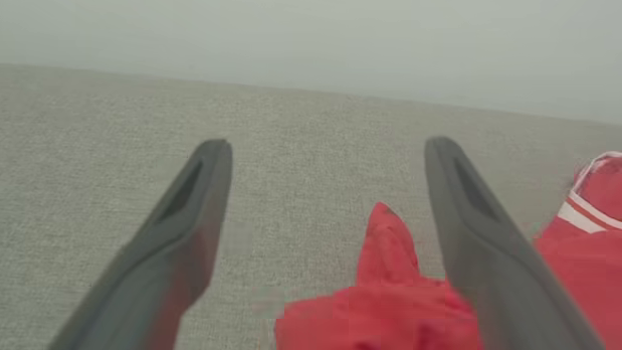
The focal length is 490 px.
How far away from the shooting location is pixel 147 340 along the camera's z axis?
0.230 ft

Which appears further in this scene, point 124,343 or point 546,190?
point 546,190

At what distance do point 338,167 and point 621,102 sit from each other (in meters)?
0.538

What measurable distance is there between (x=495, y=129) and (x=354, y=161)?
6.21 inches

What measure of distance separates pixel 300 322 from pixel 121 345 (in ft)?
0.552

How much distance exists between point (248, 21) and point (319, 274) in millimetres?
412

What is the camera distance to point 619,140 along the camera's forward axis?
0.451 metres

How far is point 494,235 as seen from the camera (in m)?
0.078

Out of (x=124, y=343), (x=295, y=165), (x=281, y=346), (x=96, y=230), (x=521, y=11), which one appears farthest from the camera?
(x=521, y=11)

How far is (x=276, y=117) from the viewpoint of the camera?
1.362 ft

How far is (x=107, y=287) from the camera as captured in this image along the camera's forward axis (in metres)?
0.073

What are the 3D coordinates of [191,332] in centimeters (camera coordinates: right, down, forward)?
(-5.6, 7.3, 24.3)

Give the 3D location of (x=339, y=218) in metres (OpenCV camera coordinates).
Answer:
(0.018, 0.027, 0.314)

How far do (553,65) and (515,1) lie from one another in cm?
11.2

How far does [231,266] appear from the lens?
27.6 cm

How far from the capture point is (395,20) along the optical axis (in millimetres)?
599

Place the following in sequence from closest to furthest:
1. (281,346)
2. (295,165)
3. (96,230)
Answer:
(281,346), (96,230), (295,165)

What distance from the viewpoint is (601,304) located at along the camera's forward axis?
0.245 meters

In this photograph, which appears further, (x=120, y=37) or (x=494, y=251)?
(x=120, y=37)

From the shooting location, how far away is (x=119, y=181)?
32.4 centimetres

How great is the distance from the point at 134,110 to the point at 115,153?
2.55 inches

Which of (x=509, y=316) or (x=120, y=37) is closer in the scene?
(x=509, y=316)

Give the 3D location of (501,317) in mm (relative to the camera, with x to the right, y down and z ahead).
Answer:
(27, 20, 70)
